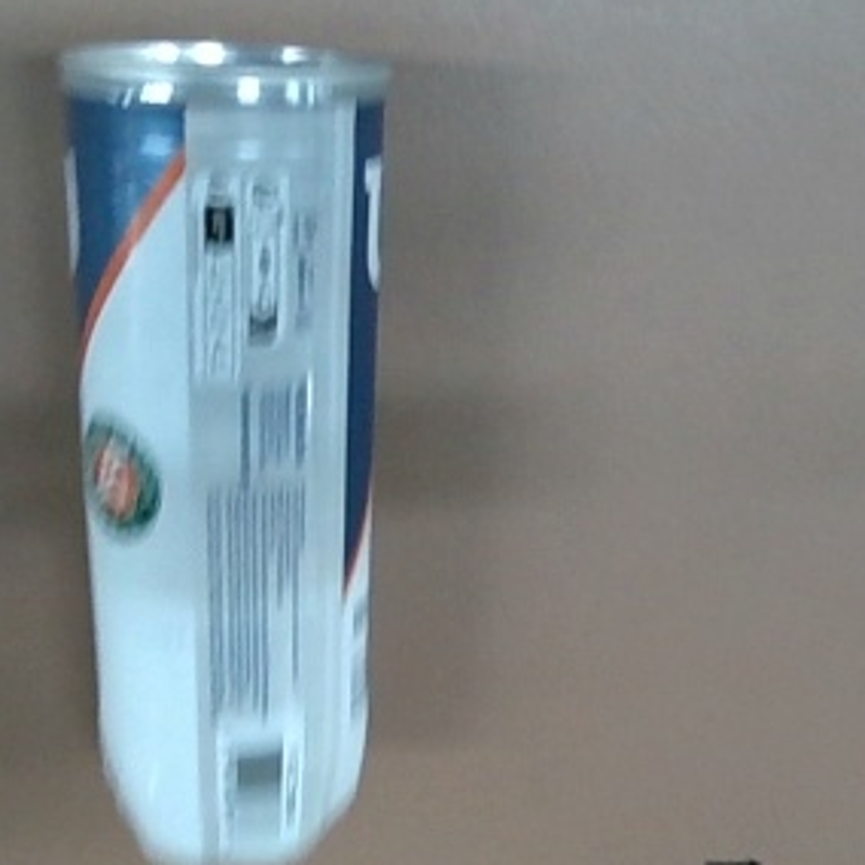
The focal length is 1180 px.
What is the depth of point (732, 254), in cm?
32.4
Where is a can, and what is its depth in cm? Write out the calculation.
Pixel: (229, 464)
Endpoints: (80, 456), (373, 456)
Span in the image = 373 − 80 = 293 px
Real span ≈ 6.9 cm
Depth = focal length × real span / span in the image = 1180 × 6.9 / 293 = 27.8 cm
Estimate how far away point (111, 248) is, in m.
0.254
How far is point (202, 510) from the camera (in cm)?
26.9
